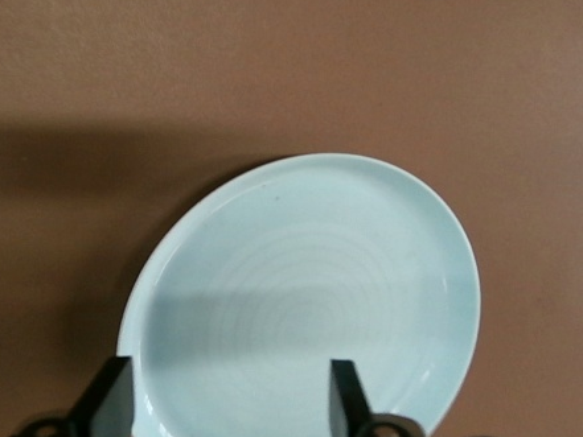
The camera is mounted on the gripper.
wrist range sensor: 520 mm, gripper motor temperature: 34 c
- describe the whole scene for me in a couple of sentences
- a pale blue, glossy plate sits on a plain brown surface, with its lower edge cut off by the frame. two dark gripper fingers poke in from the bottom, and a soft shadow falls across the surface on the left.
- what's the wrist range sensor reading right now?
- the wrist range sensor reads 520 mm.
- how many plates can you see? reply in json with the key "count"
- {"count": 1}
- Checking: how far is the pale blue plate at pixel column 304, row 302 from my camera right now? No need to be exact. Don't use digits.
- Ten inches
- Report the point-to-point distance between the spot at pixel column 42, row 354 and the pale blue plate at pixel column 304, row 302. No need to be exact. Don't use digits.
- Five inches
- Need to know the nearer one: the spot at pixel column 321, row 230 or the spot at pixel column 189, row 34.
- The spot at pixel column 189, row 34
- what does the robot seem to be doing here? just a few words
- reaching for a plate
